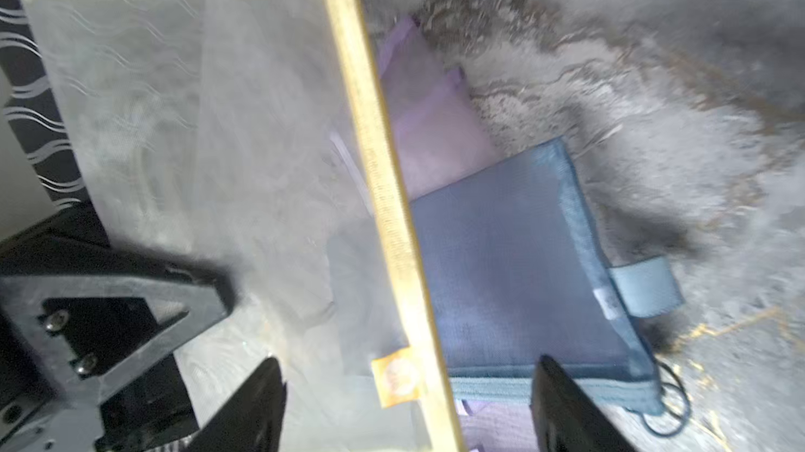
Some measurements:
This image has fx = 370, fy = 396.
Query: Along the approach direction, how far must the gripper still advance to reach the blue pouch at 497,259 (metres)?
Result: approximately 0.12 metres
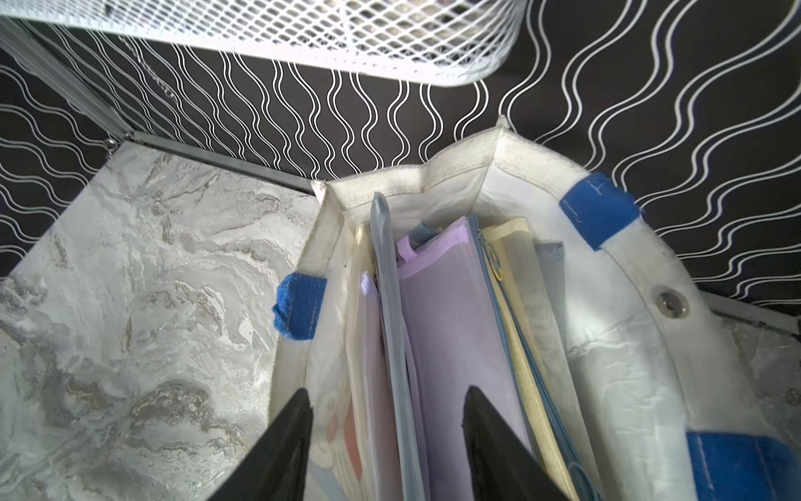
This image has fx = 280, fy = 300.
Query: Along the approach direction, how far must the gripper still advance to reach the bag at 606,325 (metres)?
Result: approximately 0.08 metres
